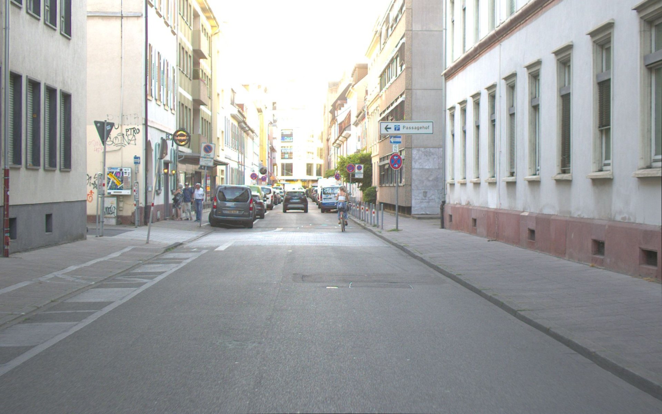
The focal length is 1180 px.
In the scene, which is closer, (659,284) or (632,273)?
(659,284)

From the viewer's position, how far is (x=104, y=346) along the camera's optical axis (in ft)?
39.1

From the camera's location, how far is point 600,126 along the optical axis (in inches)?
869

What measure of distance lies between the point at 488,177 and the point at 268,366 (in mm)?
27441

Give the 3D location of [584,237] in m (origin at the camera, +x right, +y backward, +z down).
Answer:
(5.02, -23.23, 0.67)

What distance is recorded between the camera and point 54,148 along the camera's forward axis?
92.1 ft

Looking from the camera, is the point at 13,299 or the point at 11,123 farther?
the point at 11,123

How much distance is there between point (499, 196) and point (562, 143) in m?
8.81

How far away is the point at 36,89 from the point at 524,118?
12.3 m

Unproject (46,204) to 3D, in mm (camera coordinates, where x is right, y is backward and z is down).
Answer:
(-6515, -27231, 26)

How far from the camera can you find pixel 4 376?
32.7 ft

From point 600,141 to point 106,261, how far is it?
36.9 ft

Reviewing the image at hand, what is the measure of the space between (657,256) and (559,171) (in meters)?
7.47

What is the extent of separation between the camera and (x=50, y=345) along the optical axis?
39.4ft

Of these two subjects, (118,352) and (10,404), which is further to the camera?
(118,352)

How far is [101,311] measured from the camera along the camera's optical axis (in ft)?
51.1

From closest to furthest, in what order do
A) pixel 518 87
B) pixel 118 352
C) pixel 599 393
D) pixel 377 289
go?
1. pixel 599 393
2. pixel 118 352
3. pixel 377 289
4. pixel 518 87

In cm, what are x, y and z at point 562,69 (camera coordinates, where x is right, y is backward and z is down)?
(503, -2540, -285)

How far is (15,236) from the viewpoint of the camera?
24252 mm

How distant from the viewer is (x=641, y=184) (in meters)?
19.4

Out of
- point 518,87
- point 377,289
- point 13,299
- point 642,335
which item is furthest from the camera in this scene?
point 518,87

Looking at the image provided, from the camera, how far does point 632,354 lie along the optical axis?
436 inches

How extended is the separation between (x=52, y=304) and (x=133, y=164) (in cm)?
2916
